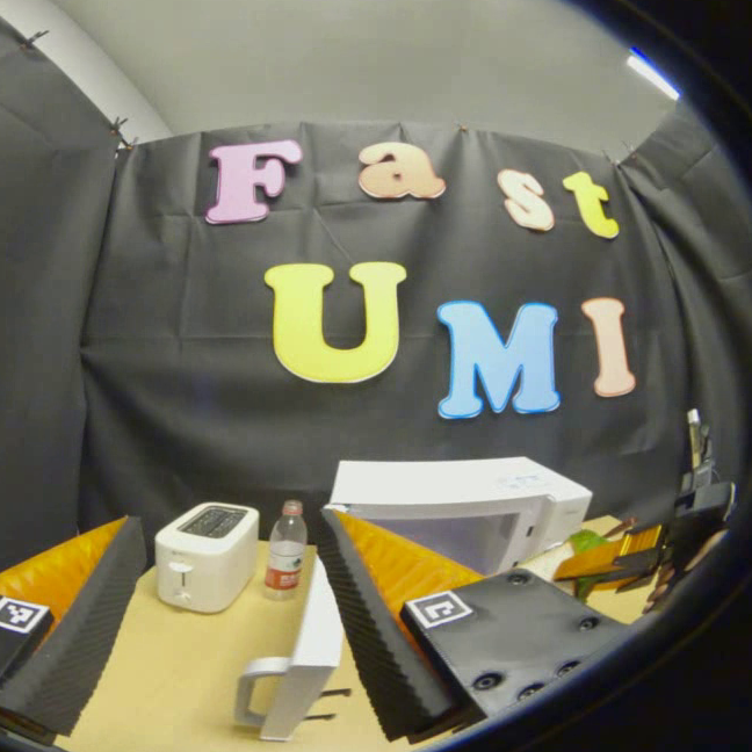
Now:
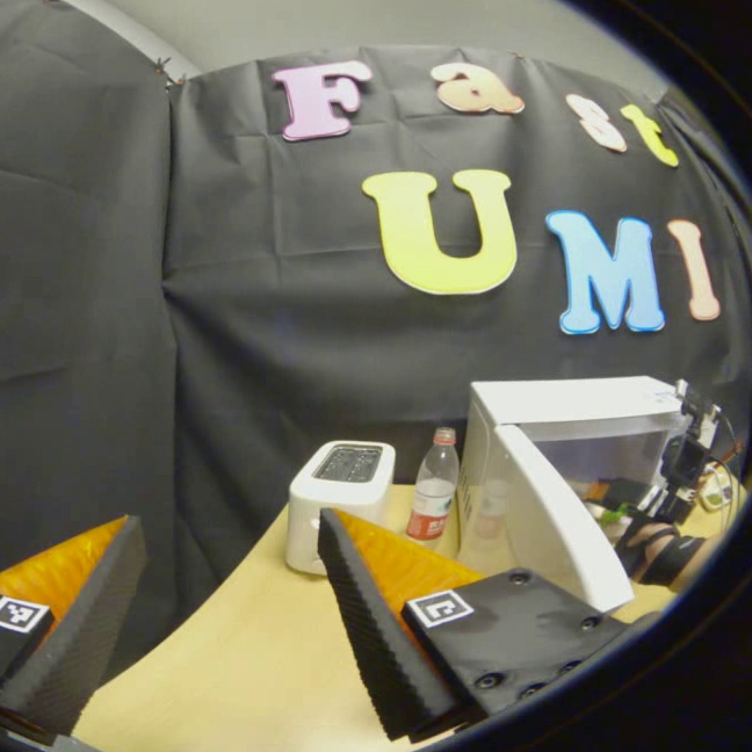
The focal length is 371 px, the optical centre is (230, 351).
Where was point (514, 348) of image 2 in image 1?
[391, 430]
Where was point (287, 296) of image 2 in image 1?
[184, 372]
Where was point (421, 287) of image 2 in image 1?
[303, 375]
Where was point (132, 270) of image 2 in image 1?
[53, 337]
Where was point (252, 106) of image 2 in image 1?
[186, 182]
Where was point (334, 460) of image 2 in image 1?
[204, 518]
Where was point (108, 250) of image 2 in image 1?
[34, 317]
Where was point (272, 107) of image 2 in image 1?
[202, 186]
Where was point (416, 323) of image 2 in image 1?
[300, 403]
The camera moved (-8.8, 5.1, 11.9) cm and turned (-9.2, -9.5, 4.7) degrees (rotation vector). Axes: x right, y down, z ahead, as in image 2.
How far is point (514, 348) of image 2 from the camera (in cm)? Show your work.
Same point in image 1: (391, 430)
Lens distortion: too large to triangulate
Estimated depth ≈ 62.6 cm
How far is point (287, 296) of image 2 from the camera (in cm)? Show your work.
Same point in image 1: (184, 372)
Lens distortion: too large to triangulate
Estimated depth ≈ 80.4 cm
